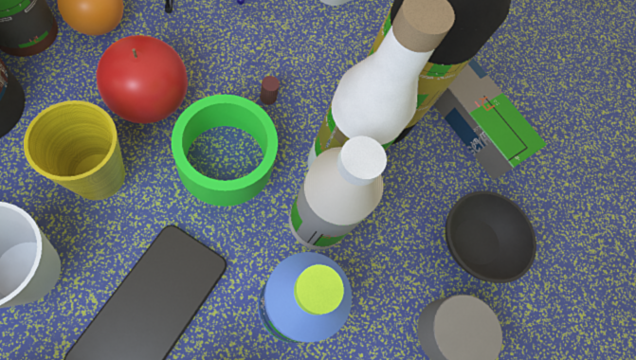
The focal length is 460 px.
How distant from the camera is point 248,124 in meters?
0.45

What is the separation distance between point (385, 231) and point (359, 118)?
0.535 feet

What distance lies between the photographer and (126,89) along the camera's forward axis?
38.5 cm

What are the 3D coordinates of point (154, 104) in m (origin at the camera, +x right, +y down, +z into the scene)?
(-0.145, -0.067, 0.398)

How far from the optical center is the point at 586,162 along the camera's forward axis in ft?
1.73

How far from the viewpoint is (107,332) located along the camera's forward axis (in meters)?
0.37

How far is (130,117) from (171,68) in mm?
59

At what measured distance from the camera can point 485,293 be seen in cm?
45.4

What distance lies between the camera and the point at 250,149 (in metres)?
0.46

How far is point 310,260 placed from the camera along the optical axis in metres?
0.33

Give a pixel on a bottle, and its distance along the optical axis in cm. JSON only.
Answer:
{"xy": [386, 78], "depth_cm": 29.6}

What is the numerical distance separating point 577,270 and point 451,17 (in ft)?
1.12

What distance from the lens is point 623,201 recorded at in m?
0.52

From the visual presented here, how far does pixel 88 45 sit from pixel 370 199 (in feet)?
1.13

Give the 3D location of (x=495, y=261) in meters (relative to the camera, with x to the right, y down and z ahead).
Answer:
(0.171, 0.078, 0.461)

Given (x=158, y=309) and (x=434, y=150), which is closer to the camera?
(x=158, y=309)
